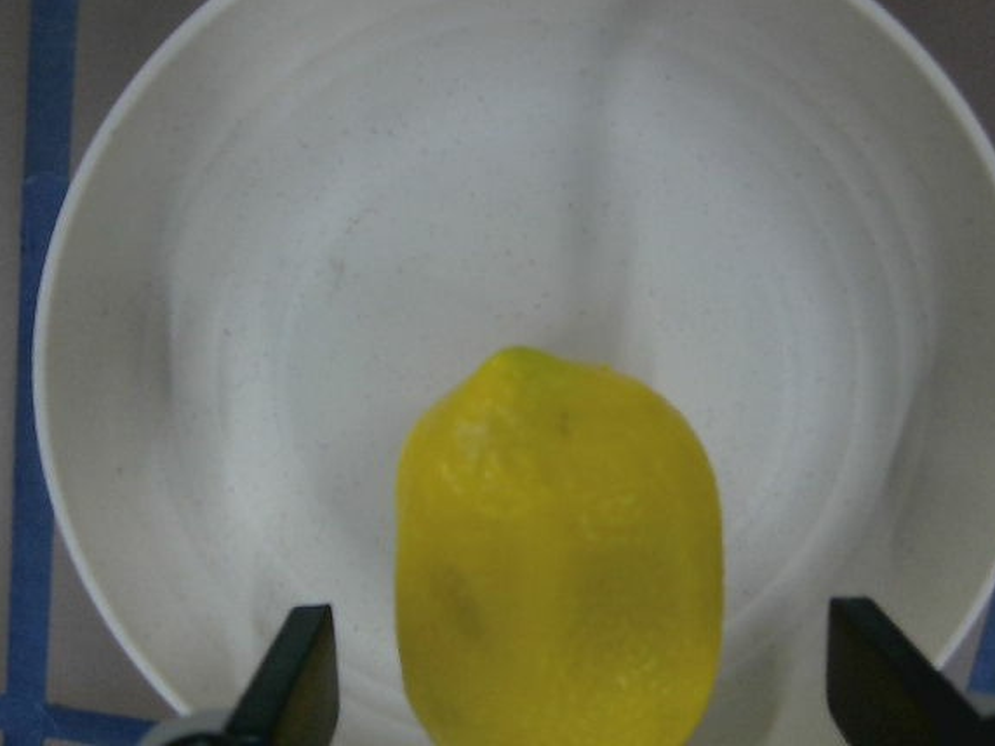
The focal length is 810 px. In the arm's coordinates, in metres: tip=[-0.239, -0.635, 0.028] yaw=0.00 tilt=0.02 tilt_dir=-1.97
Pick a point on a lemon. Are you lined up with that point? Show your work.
Lemon: pixel (560, 520)
Going straight down, the gripper lands at: (576, 619)
Offset right in the picture ≈ -0.003 m
Offset up in the picture ≈ 0.032 m
Picture right, in the arm's axes = (cos(yaw), sin(yaw)) = (cos(0.00), sin(0.00)) = (1.000, 0.000)
Picture up, in the arm's axes = (-sin(yaw), cos(yaw)) = (0.000, 1.000)
Move = offset right · picture right + offset up · picture up = -0.003 · (1.000, 0.000) + 0.032 · (0.000, 1.000) = (-0.003, 0.032) m
New position = tip + move = (-0.239, -0.635) + (-0.003, 0.032) = (-0.242, -0.603) m
Length of the move = √((-0.003)² + 0.032²) = 0.032 m
Lined up (within 0.02 m)? 0.032 ≥ 0.02, so no
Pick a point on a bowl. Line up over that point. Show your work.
Bowl: pixel (630, 141)
Going straight down, the gripper lands at: (576, 619)
Offset right in the picture ≈ 0.014 m
Offset up in the picture ≈ 0.095 m
Picture right, in the arm's axes = (cos(yaw), sin(yaw)) = (cos(0.00), sin(0.00)) = (1.000, 0.000)
Picture up, in the arm's axes = (-sin(yaw), cos(yaw)) = (0.000, 1.000)
Move = offset right · picture right + offset up · picture up = 0.014 · (1.000, 0.000) + 0.095 · (0.000, 1.000) = (0.014, 0.095) m
New position = tip + move = (-0.239, -0.635) + (0.014, 0.095) = (-0.225, -0.540) m
Length of the move = √(0.014² + 0.095²) = 0.096 m
Lined up before moving (within 0.02 m)? 0.096 ≥ 0.02, so no
